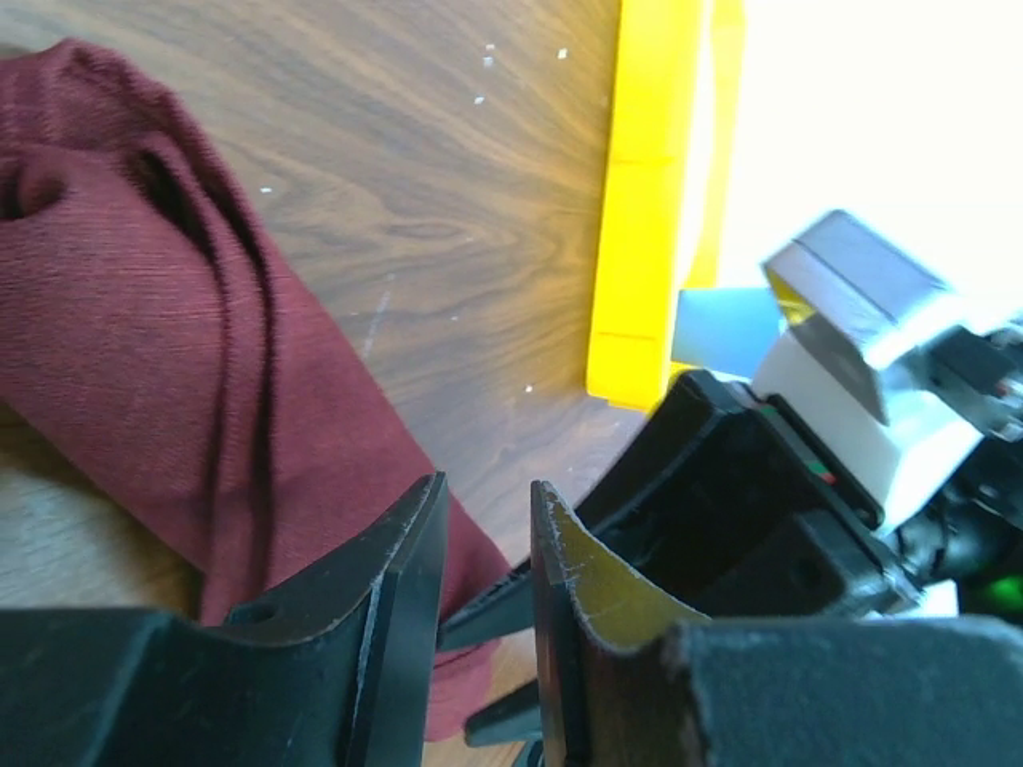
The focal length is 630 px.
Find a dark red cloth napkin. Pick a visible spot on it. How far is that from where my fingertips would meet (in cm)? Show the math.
Where the fingertips would meet: at (487, 491), depth ≈ 14.8 cm
Dark red cloth napkin: at (168, 352), depth ≈ 12.3 cm
Ahead = object depth − fingertip depth = 12.3 − 14.8 = -2.5 cm
Right of the fingertips ≈ -6.2 cm
Down from the fingertips ≈ -3.2 cm
Straight-line distance = √(ahead² + right² + down²) = √((-2.5)² + (-6.2)² + (-3.2)²) = 7.4 cm
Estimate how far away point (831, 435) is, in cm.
17.4
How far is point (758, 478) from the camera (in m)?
0.18
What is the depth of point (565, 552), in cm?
9.7
